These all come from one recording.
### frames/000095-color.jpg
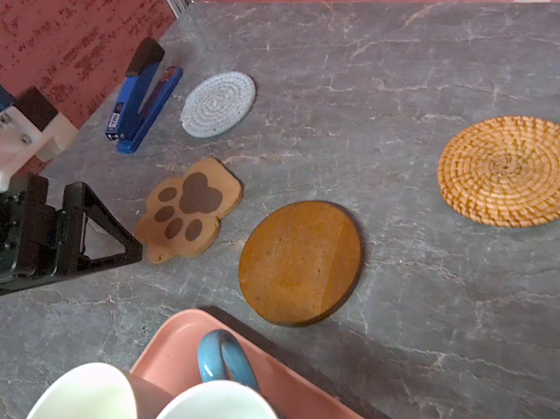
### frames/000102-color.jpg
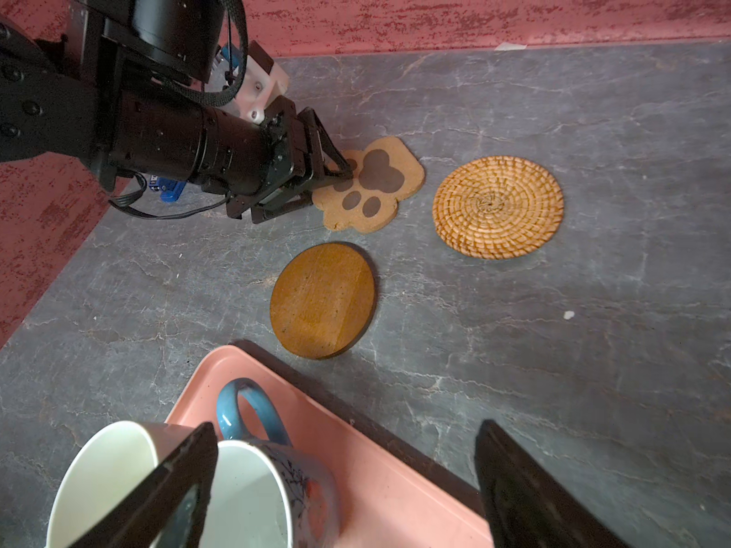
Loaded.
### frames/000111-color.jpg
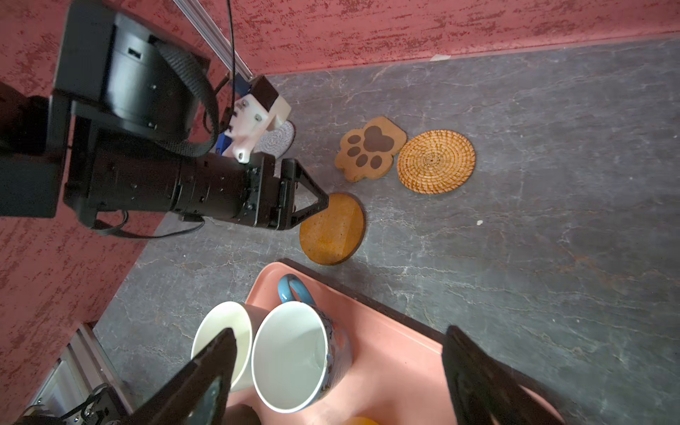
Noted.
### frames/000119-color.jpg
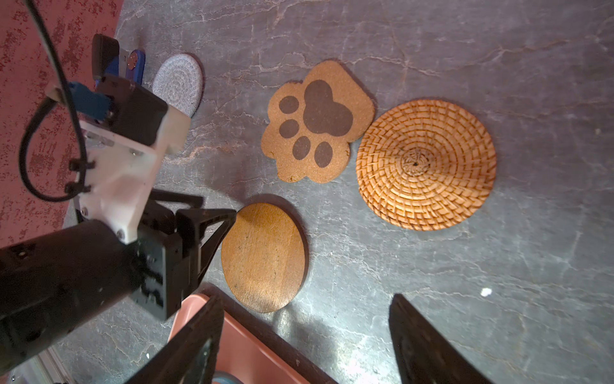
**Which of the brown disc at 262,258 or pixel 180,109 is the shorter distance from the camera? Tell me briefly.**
Should be the brown disc at 262,258.

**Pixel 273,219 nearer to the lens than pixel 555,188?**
no

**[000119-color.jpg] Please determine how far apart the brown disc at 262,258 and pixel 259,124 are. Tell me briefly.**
Around 15cm.

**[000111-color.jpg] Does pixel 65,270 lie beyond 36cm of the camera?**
yes

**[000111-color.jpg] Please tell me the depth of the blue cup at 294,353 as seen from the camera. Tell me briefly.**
29cm from the camera.

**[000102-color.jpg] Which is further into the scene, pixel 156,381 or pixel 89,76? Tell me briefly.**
Looks like pixel 156,381.

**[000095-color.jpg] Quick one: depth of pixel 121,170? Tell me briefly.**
It's roughly 51cm from the lens.

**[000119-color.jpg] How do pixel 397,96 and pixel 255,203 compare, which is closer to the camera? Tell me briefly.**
Closer: pixel 397,96

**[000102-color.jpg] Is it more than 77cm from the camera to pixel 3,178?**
no

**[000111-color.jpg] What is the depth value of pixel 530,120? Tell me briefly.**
Its depth is about 32cm.

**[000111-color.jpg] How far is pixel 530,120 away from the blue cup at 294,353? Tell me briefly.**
I'd say 42cm.

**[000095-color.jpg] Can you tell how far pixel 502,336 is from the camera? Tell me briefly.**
Its depth is about 25cm.

